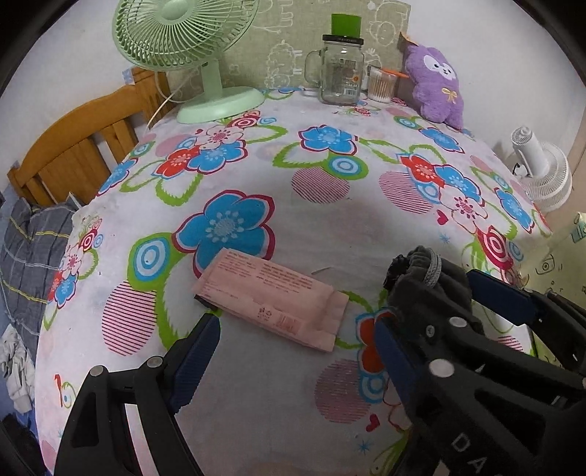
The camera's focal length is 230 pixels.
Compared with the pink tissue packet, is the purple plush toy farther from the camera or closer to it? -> farther
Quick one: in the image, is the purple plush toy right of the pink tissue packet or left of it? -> right
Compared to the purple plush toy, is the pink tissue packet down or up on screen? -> down
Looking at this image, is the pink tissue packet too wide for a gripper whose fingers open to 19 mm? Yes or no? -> yes
